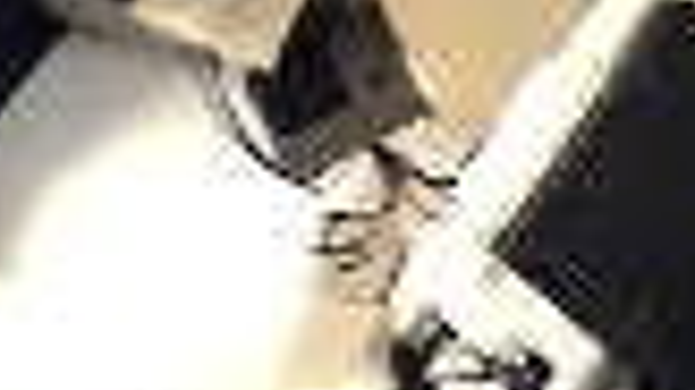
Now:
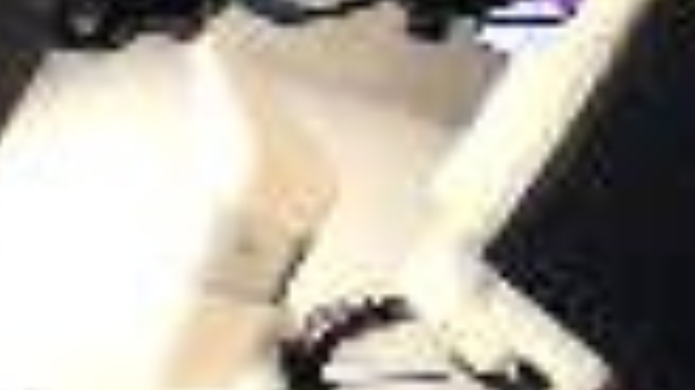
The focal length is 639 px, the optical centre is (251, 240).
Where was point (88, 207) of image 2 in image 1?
[177, 231]
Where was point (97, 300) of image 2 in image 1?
[188, 321]
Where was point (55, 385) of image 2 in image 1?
out of view
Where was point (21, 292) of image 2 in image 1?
[113, 315]
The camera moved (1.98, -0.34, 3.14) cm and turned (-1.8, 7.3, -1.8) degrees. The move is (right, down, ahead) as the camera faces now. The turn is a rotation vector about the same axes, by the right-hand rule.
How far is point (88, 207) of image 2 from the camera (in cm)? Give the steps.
In image 1: (177, 231)
Lens distortion: small
Corrected for the turn = (177, 231) rotated by (1.8, -7.3, 1.8) degrees = (93, 207)
Disparity in x = 93 - 88 = 5 px, too small to triangulate
Depth by eye ≈ 241.1 cm
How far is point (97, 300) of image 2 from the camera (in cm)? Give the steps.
In image 1: (188, 321)
Lens distortion: small
Corrected for the turn = (188, 321) rotated by (1.8, -7.3, 1.8) degrees = (102, 299)
Disparity in x = 102 - 97 = 5 px, too small to triangulate
Depth by eye ≈ 221.5 cm
